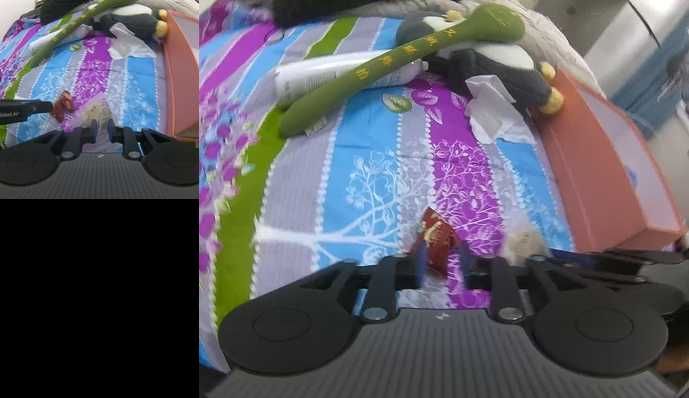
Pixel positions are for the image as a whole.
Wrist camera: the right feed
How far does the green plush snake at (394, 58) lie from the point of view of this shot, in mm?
About 261 millimeters

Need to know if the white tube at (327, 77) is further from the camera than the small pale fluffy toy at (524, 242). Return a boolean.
True

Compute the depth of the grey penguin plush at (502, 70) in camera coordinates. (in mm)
About 324 millimeters

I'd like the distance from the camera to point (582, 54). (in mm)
About 1443 millimeters

